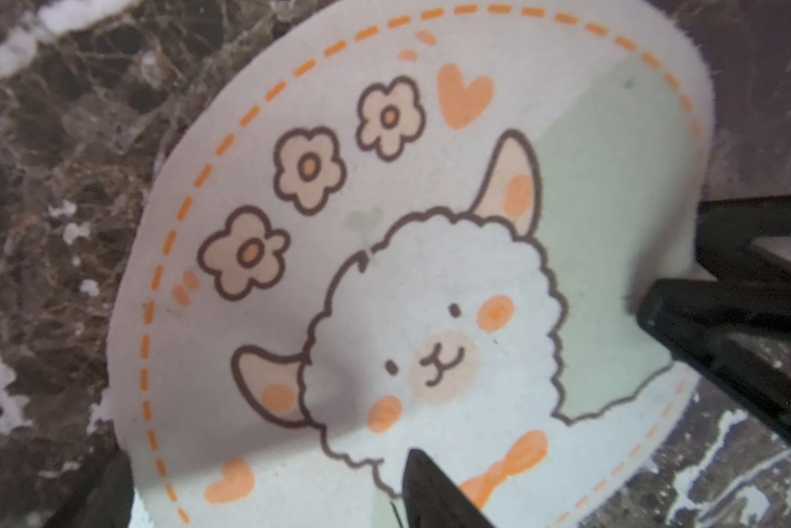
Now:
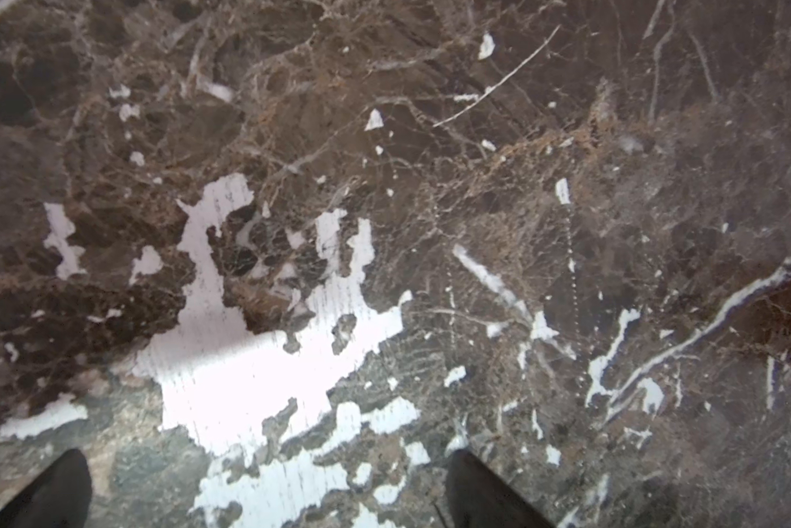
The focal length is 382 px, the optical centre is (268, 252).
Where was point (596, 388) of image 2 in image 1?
[681, 503]
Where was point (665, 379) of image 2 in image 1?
[774, 485]
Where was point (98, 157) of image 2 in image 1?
[39, 290]
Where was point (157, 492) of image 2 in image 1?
out of view
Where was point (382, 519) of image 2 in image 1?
out of view
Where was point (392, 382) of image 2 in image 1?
hidden
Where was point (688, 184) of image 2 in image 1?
out of view
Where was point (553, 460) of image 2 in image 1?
out of view
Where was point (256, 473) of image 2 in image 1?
out of view
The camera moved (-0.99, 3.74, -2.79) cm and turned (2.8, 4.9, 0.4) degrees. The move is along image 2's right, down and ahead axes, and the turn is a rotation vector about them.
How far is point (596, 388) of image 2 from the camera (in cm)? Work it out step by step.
Same point in image 1: (681, 503)
Lens distortion: small, but non-square pixels can throw off triangulation
Estimated depth: about 19.0 cm
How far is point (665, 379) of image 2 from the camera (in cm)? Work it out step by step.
Same point in image 1: (774, 485)
Lens distortion: small, but non-square pixels can throw off triangulation
Estimated depth: about 20.6 cm
